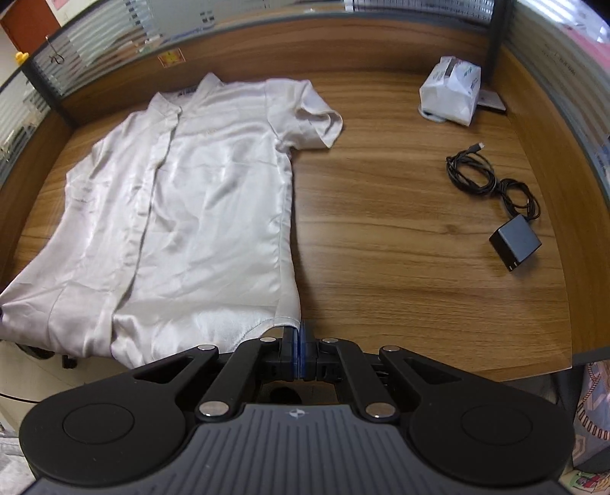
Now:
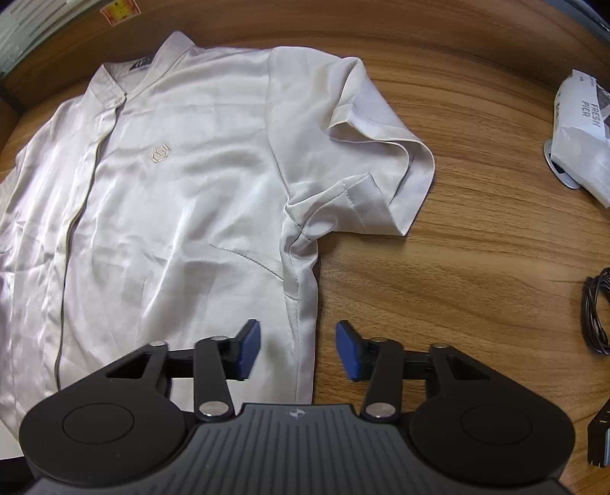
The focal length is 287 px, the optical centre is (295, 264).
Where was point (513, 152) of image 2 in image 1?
[394, 111]
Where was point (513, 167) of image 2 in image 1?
[393, 117]
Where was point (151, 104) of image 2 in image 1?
[199, 112]
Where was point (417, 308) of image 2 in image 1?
[339, 172]
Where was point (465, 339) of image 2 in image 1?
[367, 183]
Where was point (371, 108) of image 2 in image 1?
[313, 102]
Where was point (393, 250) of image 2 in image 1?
[324, 154]
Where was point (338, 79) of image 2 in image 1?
[299, 91]
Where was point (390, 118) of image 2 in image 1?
[322, 104]
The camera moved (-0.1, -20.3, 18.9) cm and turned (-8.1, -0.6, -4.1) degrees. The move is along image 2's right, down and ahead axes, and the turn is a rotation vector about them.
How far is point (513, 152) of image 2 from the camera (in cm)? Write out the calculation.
In image 1: (394, 111)
Lens distortion: too large to triangulate
Depth by eye ≈ 18.4 cm
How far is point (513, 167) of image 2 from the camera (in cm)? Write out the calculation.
In image 1: (393, 117)
Lens distortion: too large to triangulate
Depth by eye ≈ 18.1 cm
